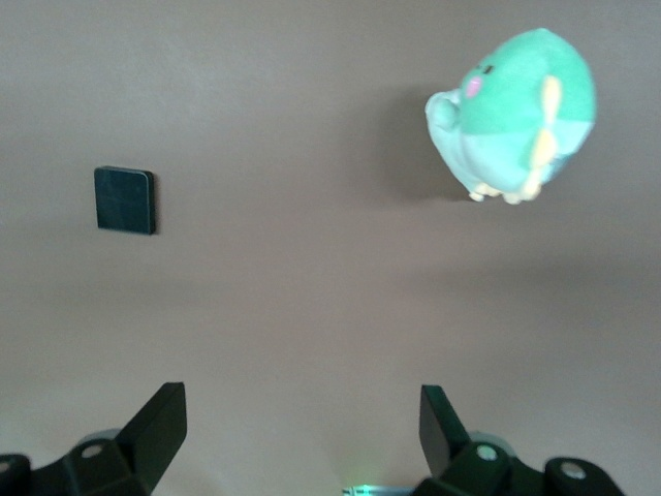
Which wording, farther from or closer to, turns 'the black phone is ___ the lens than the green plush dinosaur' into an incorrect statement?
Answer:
closer to
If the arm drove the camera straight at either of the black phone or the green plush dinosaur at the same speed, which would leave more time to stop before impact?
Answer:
the black phone
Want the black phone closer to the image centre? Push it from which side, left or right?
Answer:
left
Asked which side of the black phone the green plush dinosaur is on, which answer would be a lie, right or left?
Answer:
left
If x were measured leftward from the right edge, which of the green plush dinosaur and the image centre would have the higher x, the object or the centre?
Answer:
the centre
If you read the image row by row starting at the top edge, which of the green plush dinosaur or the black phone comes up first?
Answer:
the green plush dinosaur
